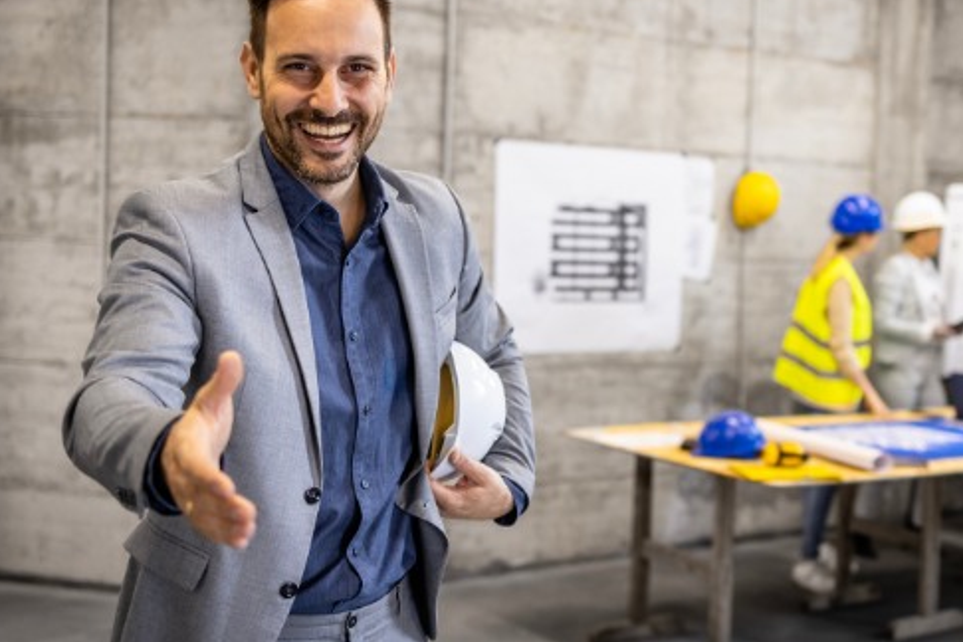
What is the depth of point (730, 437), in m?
4.60
